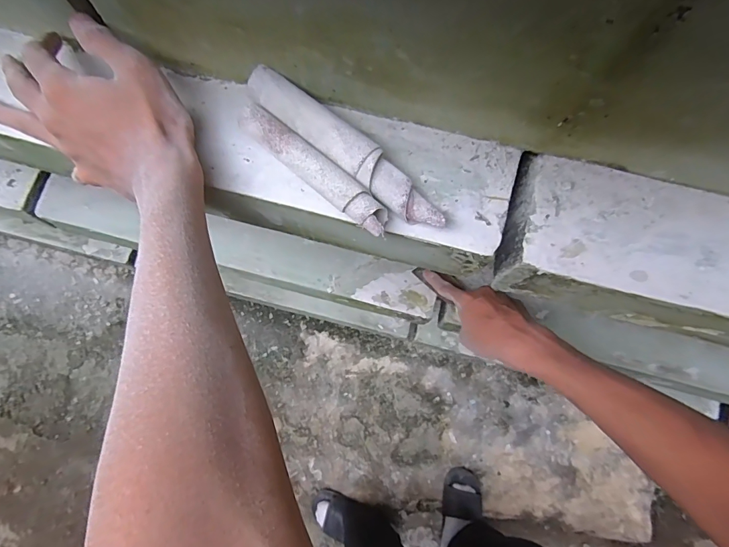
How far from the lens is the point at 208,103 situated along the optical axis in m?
0.315

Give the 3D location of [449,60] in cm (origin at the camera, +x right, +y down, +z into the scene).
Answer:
(4.9, -12.3, 24.1)

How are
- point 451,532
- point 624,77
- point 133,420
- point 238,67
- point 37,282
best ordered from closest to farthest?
point 133,420 < point 624,77 < point 238,67 < point 451,532 < point 37,282

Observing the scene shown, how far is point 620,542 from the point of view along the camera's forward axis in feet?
3.862

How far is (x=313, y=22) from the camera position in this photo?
0.242 meters

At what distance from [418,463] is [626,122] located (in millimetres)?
1200

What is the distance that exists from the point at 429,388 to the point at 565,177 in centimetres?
110.0

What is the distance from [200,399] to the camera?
16.8cm

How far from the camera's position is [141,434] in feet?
0.497

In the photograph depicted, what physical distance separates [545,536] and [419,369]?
611mm

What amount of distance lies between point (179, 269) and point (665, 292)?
309 millimetres

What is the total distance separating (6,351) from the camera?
1.344m

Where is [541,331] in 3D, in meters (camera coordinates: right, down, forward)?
(0.175, 0.059, 0.400)

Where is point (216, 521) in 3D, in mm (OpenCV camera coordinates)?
(-54, 91, 143)

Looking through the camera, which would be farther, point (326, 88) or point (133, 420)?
point (326, 88)

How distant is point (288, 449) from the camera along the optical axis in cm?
127.4

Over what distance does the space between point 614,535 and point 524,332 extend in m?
1.187

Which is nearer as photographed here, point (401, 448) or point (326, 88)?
point (326, 88)

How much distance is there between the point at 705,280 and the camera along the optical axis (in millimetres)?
278

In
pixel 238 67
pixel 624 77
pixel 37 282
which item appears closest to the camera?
pixel 624 77

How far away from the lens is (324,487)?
4.002ft

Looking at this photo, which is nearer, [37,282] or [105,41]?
[105,41]

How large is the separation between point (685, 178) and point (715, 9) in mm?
140
